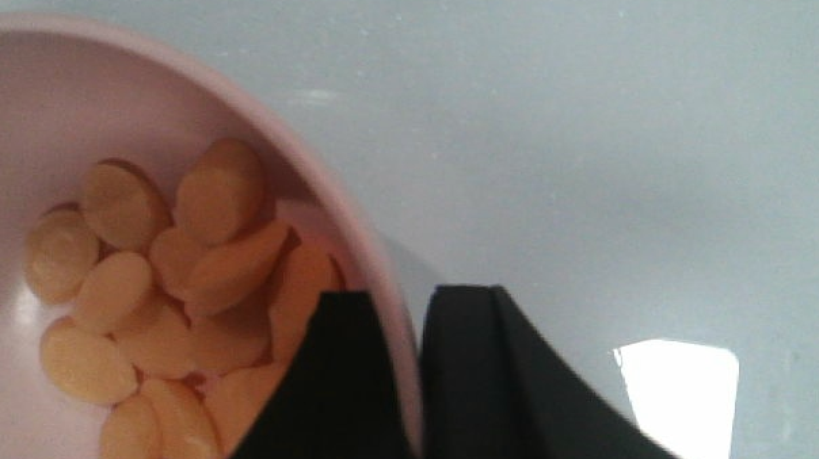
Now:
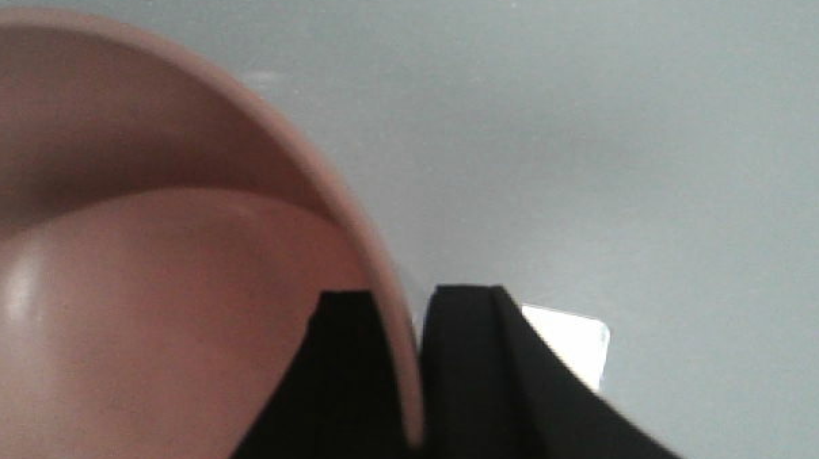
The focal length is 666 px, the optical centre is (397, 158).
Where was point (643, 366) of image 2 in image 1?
out of view
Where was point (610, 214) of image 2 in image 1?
[787, 217]
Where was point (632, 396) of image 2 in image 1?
out of view
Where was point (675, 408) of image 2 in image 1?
out of view
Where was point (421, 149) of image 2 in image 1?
[551, 166]
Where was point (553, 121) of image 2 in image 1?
[703, 117]
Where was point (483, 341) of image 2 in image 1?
on the gripper
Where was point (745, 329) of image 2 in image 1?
out of view
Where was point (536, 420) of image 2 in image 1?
on the gripper
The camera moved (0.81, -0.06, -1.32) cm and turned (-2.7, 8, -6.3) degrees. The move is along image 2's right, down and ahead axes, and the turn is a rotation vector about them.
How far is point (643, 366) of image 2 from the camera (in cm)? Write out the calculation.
Match in image 1: out of view, so can't triangulate
Depth by eye ~ 17.8 cm
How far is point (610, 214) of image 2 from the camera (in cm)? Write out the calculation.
Match in image 1: (787, 217)
Lens distortion: small
With the camera's turn undone = (787, 217) rotated by (2.7, -8, 6.3) degrees = (663, 217)
Parallax in x = 663 - 610 = 53 px
Pixels from centre = 663 - 397 = 266 px
Depth = (focal length * move right - pixels from centre * move ahead) / parallax = (666 * 0.81 - 266 * (-1.32)) / 53 = (539.46 - (-351.12)) / 53 = 890.58 / 53 = 16.8 cm
